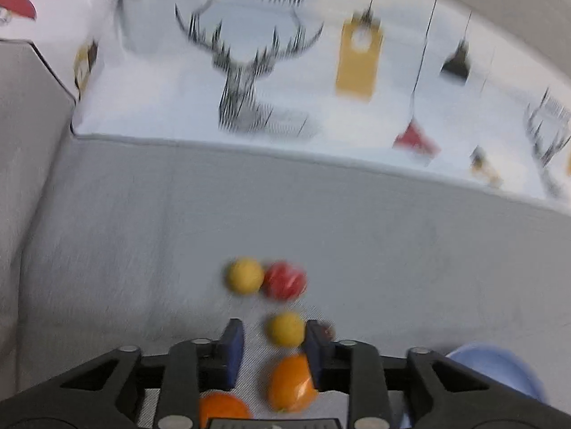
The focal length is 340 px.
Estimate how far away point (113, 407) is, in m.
0.062
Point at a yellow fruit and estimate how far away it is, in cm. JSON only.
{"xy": [246, 273], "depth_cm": 24.7}
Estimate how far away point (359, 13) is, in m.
0.363
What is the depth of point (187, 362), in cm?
8.9
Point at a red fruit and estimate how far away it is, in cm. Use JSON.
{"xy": [284, 281], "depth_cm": 24.9}
